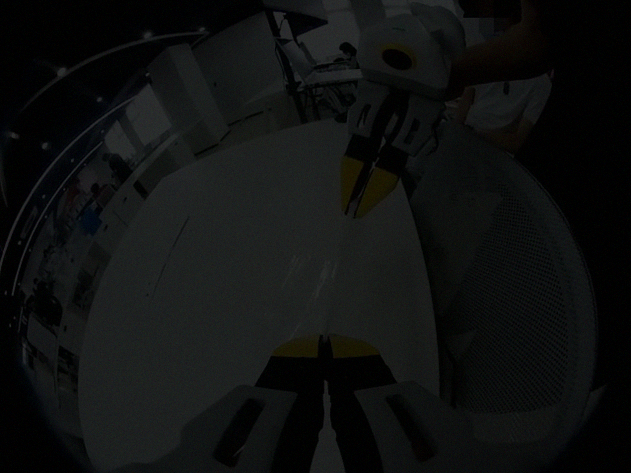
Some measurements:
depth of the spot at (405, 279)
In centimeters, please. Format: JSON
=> {"result_cm": 26.7}
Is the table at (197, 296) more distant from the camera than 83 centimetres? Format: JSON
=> {"result": false}
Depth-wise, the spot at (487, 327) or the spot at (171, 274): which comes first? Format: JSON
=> {"result": "spot at (487, 327)"}
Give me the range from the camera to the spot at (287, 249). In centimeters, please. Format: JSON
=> {"result_cm": 35.6}
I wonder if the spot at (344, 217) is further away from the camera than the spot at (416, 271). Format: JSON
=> {"result": true}
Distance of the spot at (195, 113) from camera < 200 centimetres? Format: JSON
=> {"result": false}
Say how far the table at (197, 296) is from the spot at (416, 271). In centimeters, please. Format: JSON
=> {"result_cm": 38.6}
